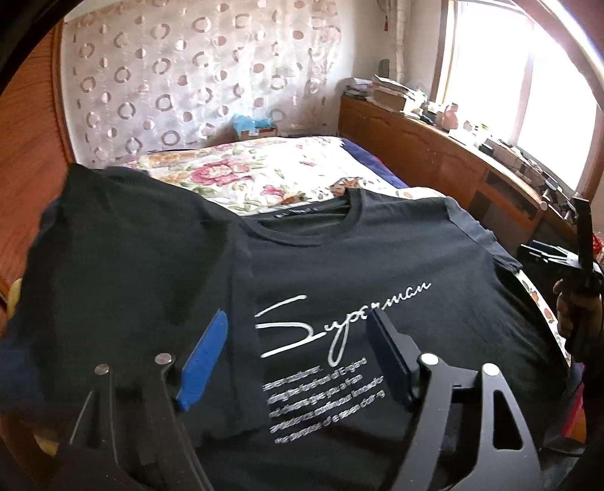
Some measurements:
**Need to know if point column 440, row 106 is further from the camera than point column 296, row 294. (yes/no)**
Yes.

**Estimate how far from the lens point column 457, row 186 is.**
Roughly 112.6 cm.

**distance camera point column 380, row 413**
Roughly 13.9 cm.

